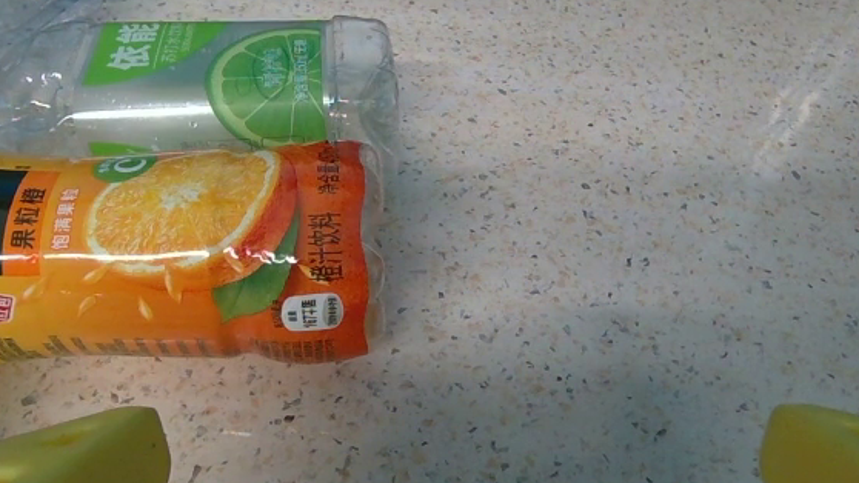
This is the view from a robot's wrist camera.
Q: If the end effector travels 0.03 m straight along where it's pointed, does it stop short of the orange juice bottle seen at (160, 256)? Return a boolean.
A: true
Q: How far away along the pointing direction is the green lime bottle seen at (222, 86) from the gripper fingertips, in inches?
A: 5 in
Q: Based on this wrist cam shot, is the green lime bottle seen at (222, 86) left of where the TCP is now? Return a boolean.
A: true
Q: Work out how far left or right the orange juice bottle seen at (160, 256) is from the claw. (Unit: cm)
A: left: 7 cm
